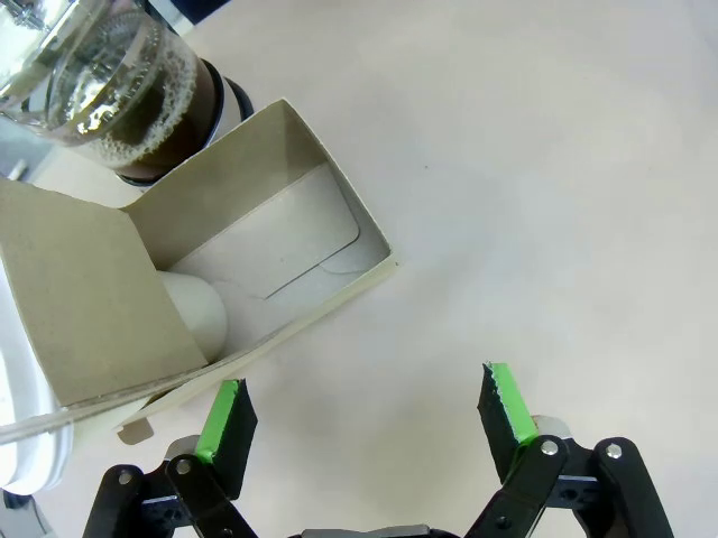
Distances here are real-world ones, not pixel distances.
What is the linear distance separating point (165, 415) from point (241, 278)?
0.12 m

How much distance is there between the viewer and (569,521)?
0.22 meters

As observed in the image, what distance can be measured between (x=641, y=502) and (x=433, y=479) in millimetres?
186

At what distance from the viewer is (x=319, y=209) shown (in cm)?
25.2

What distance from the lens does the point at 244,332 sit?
254mm

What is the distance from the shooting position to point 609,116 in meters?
0.23

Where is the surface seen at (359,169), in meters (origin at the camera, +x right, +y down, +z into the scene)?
(0.000, -0.066, 0.250)

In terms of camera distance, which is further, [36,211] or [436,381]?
[436,381]

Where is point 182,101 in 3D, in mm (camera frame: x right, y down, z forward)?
(-93, -91, 186)

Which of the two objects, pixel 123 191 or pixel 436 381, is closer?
pixel 436 381

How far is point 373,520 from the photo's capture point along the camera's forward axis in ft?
0.77

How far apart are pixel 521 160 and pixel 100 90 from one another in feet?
0.77

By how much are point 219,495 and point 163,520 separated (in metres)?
0.03

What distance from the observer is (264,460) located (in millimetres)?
249

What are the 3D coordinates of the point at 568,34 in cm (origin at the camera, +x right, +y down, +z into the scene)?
(15.4, -17.7, 23.4)

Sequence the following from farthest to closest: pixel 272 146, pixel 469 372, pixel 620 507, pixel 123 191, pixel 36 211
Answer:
pixel 123 191 → pixel 469 372 → pixel 272 146 → pixel 36 211 → pixel 620 507

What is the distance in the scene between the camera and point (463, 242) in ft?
0.78

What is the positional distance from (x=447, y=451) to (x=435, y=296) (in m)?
0.10

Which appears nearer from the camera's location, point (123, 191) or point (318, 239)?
point (318, 239)

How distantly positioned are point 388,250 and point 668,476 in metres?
0.26

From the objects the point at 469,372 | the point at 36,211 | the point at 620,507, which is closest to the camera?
the point at 620,507

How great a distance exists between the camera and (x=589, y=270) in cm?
22.5

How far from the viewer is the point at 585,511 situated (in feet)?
0.28
